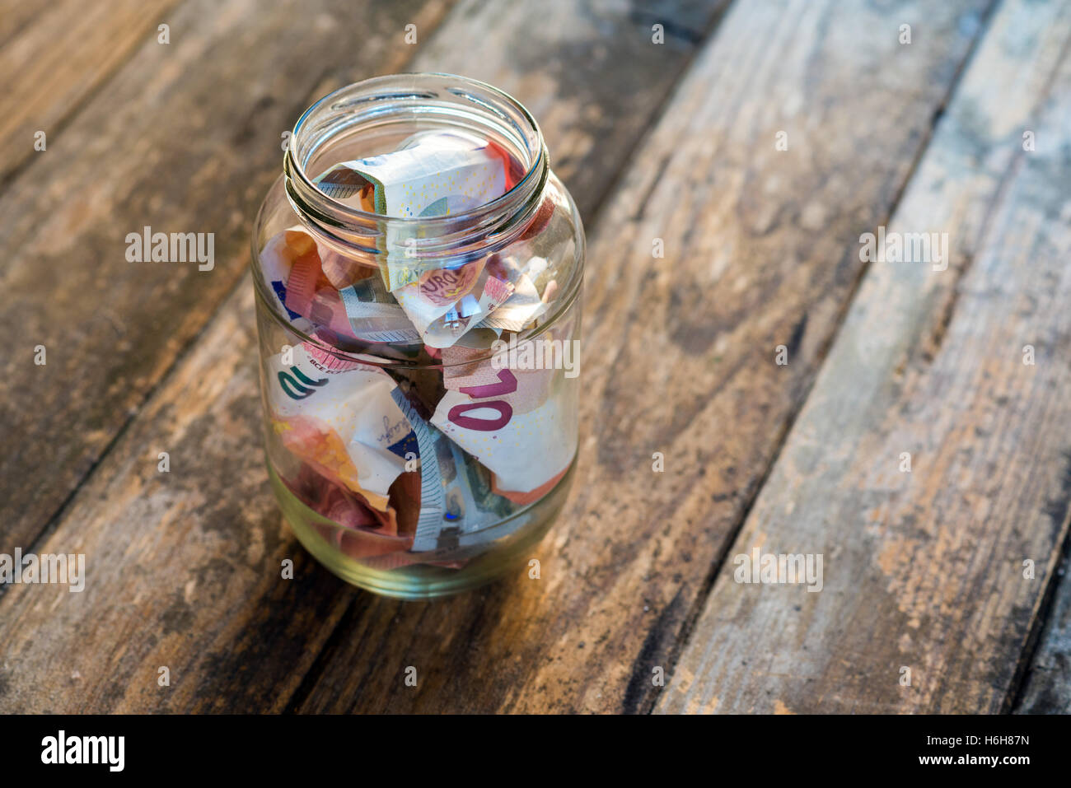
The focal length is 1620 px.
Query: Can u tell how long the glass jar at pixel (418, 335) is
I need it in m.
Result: 0.150
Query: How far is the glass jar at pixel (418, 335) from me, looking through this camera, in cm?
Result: 44.8
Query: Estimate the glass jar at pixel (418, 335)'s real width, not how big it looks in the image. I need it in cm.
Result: 9.1
